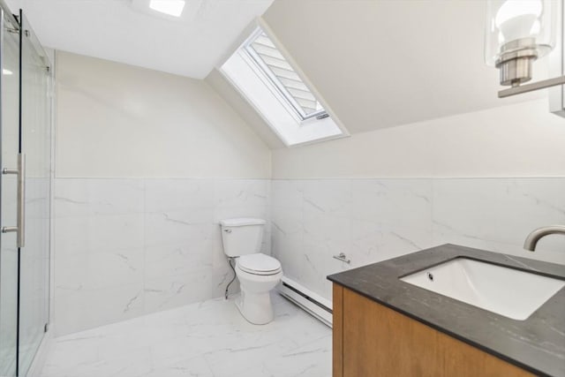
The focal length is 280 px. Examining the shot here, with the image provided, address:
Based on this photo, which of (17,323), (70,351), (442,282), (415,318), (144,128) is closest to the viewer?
(415,318)

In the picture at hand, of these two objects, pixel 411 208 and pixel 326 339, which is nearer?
pixel 411 208

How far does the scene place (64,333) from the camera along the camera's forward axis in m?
1.99

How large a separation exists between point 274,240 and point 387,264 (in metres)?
1.92

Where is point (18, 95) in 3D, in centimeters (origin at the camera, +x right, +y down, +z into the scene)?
(-131, -46, 138)

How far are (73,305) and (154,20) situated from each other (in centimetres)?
202

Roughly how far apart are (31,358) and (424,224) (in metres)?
2.32

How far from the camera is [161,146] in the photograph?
2.33 metres

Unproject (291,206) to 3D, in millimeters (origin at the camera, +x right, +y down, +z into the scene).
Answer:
(87, 165, 2609)

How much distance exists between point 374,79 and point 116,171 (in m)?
1.95

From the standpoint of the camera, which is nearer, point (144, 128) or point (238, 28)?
point (238, 28)

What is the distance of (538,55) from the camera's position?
70cm

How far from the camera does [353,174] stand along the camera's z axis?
6.57ft

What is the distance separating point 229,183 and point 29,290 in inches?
60.9

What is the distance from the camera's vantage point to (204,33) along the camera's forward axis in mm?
1760

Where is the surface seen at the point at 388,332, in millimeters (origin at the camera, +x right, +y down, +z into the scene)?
(285, 386, 747)

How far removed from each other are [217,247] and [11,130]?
1.67 meters

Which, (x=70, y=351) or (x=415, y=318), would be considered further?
(x=70, y=351)

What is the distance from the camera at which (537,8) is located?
0.70 m

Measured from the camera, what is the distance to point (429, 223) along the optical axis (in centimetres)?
154

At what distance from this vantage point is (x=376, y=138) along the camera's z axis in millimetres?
1840

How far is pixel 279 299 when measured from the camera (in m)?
2.59

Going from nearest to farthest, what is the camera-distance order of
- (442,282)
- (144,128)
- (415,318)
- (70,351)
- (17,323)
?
(415,318)
(442,282)
(17,323)
(70,351)
(144,128)
